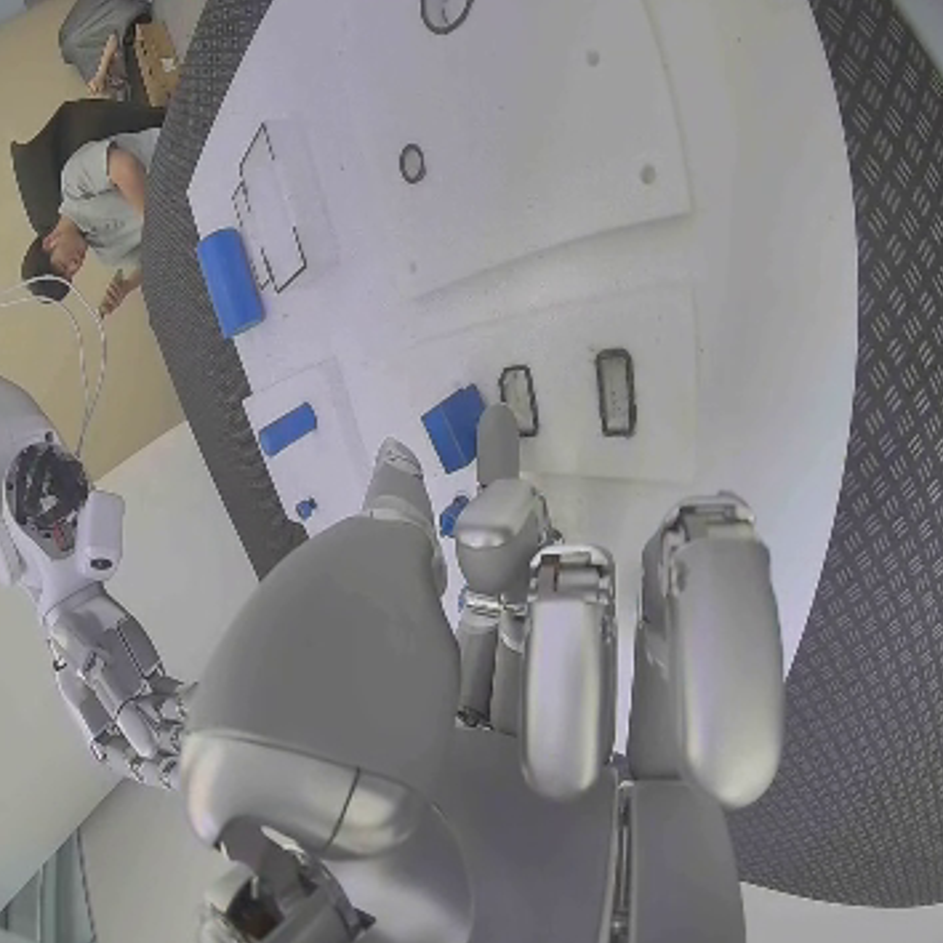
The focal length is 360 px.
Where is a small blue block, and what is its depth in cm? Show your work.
Pixel: (222, 259)
Opposite edges: (215, 231), (244, 328)
Apparent span = √((244 - 215)² + (328 - 231)²) = 101 px
Physical span ≈ 5.8 cm
Depth = focal length × physical span / apparent span = 360 × 5.8 / 101 = 20.7 cm
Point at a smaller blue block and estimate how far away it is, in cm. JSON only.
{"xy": [299, 422], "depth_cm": 20.5}
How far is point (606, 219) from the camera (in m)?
0.080
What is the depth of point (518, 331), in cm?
11.6
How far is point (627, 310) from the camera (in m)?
0.089
